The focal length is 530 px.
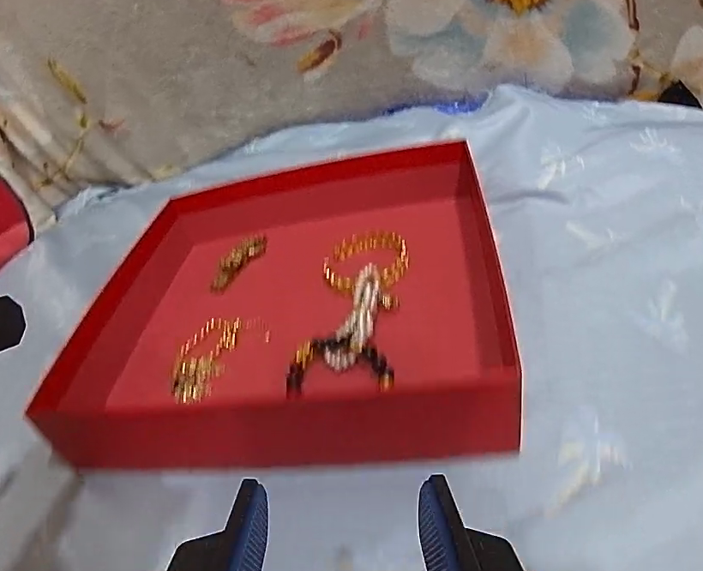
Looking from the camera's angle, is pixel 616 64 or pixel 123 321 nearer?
pixel 123 321

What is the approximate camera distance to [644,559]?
0.508 ft

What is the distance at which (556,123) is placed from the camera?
16.07 inches

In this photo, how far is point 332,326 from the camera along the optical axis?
1.021 feet

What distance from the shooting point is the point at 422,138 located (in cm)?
43.6

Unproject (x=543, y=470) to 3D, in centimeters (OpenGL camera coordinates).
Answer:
(8.0, -7.4, -20.0)

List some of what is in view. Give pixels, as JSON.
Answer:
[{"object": "dark bead bracelet", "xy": [340, 368]}, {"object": "gold chain necklace", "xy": [203, 363]}]

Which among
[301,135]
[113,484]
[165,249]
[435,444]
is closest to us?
[435,444]

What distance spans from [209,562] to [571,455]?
0.171 m

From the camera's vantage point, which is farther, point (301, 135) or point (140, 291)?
point (301, 135)

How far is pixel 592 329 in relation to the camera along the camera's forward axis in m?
0.259

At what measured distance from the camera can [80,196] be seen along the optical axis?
0.617 m

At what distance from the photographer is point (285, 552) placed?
0.195 metres

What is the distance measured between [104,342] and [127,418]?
0.108 m

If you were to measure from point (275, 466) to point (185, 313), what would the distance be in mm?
167

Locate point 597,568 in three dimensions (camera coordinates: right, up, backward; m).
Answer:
(0.091, -0.099, -0.157)

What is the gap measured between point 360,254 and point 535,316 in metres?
0.134

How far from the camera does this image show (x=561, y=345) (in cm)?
25.6
